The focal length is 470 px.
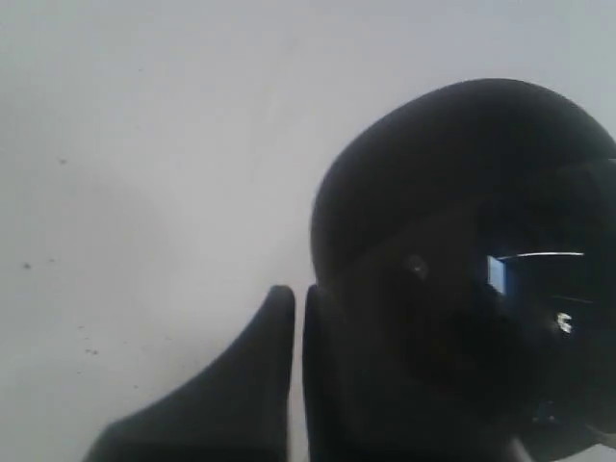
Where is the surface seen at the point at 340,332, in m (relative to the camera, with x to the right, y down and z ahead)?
(0.006, 0.023, 0.090)

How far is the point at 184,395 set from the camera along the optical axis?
0.066m

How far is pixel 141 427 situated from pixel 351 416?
0.084ft

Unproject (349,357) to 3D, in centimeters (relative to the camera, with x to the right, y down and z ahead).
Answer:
(0.7, 2.5, 8.0)

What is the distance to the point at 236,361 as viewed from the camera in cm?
7.8

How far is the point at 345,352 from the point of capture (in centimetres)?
8.2

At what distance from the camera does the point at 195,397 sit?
0.214 feet

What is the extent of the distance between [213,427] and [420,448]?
2.3 centimetres

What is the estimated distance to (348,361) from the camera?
0.079 meters

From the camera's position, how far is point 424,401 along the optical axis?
0.216 feet

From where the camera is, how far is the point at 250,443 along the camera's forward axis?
0.052 metres

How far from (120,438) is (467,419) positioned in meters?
0.042

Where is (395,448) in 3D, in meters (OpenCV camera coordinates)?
(0.010, 0.026, 0.052)

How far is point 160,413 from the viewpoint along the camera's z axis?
6.0 cm

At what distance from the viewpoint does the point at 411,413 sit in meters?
0.062

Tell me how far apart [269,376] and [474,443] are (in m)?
0.032

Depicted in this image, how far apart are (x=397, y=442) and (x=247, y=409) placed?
0.020 metres
